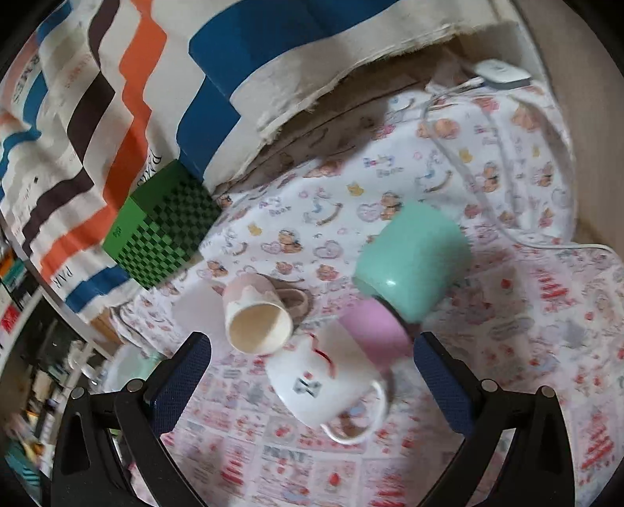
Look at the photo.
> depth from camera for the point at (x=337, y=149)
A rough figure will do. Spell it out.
eleven inches
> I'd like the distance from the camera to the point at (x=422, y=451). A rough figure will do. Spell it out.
five inches
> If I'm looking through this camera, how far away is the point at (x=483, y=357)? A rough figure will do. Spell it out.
six inches
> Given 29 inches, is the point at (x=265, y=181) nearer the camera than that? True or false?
true
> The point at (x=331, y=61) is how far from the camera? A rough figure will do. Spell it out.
six inches
